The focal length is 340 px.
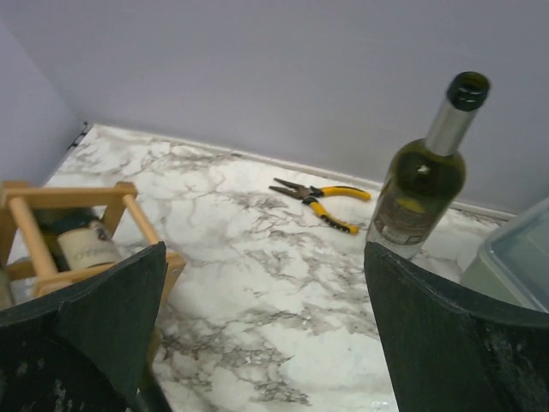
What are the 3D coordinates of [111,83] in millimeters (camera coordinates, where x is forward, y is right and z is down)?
(578, -288, -216)

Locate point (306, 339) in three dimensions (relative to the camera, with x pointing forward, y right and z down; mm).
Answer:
(439, 39, 171)

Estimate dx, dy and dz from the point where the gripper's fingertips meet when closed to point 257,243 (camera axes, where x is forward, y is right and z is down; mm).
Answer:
(367, -24, 34)

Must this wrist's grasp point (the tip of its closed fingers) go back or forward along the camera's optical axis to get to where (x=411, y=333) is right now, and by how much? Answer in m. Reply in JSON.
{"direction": "back", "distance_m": 0.053}

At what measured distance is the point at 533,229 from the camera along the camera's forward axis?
0.324 metres

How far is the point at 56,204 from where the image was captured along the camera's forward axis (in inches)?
12.70

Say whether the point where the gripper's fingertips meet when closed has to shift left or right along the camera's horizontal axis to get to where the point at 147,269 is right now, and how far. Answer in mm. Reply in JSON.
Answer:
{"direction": "left", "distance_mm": 44}

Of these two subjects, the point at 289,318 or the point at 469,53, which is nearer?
the point at 469,53

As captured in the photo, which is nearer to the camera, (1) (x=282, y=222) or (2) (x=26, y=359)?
(2) (x=26, y=359)

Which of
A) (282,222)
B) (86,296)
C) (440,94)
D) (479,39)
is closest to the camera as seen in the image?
(86,296)

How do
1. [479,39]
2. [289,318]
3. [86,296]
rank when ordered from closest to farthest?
1. [86,296]
2. [479,39]
3. [289,318]

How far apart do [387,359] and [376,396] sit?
338mm

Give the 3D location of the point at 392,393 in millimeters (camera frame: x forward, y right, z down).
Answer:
(400, 139, 222)

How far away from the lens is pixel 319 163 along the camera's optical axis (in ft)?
1.893

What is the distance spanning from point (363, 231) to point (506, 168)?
8.34 inches

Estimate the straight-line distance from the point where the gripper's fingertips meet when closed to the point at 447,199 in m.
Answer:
0.254

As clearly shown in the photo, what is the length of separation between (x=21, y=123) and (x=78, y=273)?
0.481 metres

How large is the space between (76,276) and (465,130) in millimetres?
334

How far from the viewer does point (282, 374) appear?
41.9cm

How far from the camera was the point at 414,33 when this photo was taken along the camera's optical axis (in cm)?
34.9

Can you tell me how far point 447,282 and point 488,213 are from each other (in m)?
0.508

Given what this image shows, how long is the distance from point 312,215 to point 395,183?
0.202 metres

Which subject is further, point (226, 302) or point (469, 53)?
point (226, 302)

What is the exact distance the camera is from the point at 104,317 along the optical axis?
0.097 metres

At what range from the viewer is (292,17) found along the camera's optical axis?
377 mm

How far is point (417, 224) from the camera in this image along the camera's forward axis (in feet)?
1.197

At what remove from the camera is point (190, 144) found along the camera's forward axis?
0.632 metres
